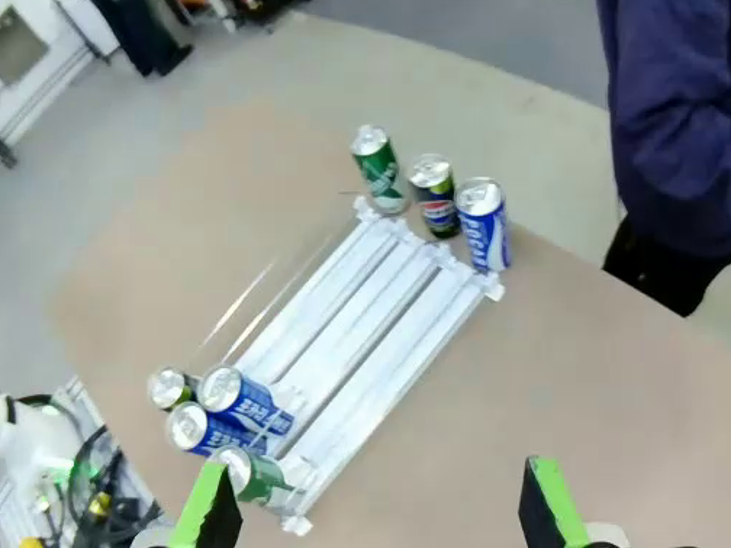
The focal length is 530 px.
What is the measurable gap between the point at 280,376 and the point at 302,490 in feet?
0.519

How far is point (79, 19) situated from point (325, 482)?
397.0 cm

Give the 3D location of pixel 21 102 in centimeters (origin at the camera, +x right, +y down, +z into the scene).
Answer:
(-275.1, -140.4, 342.2)

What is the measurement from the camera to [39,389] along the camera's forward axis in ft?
6.844

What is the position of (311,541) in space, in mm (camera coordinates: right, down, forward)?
(-66, 307, 551)

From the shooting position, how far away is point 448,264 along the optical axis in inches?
25.99

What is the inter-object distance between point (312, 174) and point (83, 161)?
8.654ft

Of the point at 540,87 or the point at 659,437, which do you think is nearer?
the point at 659,437

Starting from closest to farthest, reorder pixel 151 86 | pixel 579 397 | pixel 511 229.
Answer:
pixel 579 397 → pixel 511 229 → pixel 151 86

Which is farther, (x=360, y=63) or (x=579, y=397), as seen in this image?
(x=360, y=63)

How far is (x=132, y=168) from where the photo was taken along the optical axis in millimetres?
2578

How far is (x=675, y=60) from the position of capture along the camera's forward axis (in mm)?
422

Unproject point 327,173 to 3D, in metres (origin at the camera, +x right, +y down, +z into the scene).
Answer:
(-0.061, -0.158, 0.816)

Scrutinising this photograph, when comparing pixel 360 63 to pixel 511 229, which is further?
pixel 360 63

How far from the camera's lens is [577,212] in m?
1.649

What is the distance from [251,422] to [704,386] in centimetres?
50.6

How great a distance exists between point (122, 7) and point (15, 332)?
1877mm

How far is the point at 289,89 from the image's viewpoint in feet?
8.015

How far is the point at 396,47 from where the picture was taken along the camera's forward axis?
235.2cm

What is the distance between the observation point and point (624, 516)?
457mm

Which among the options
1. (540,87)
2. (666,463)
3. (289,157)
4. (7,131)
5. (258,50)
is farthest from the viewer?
(7,131)

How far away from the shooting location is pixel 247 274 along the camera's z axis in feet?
2.529

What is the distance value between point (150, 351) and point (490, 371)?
1.682 feet
